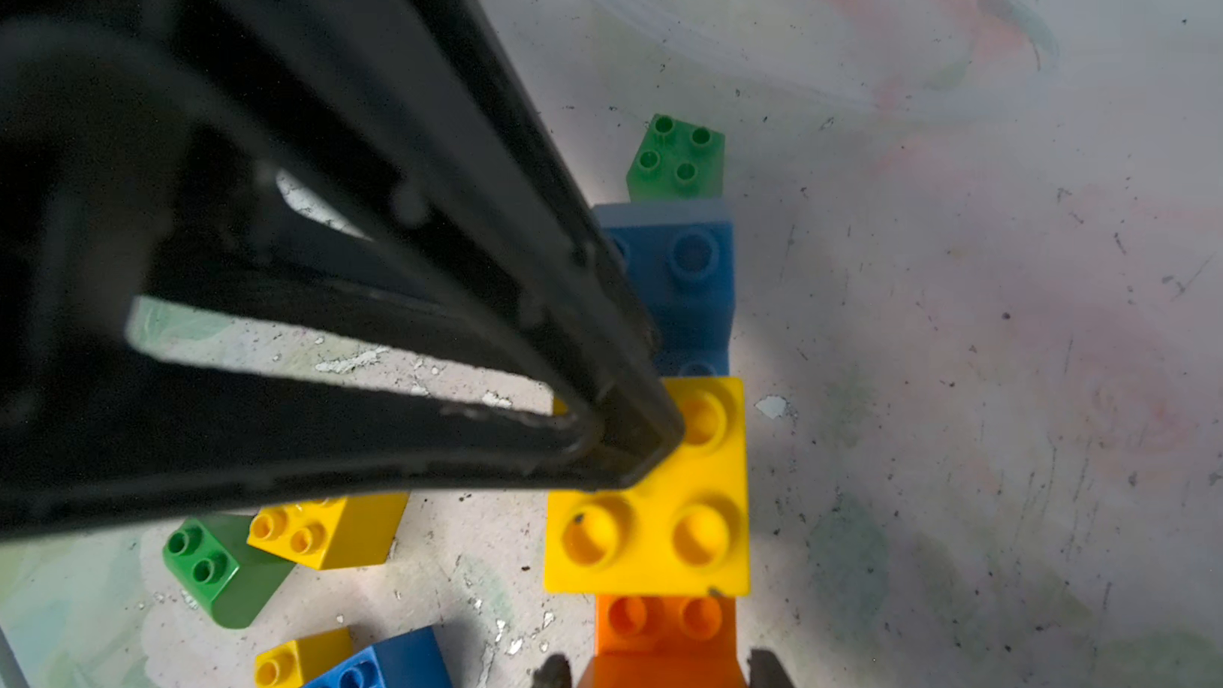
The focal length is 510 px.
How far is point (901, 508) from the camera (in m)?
0.21
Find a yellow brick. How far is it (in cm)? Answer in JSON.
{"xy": [338, 532], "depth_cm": 18.6}
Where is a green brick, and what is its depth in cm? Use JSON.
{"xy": [678, 160], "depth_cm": 21.1}
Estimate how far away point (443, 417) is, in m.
0.06
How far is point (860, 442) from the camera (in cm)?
21.5
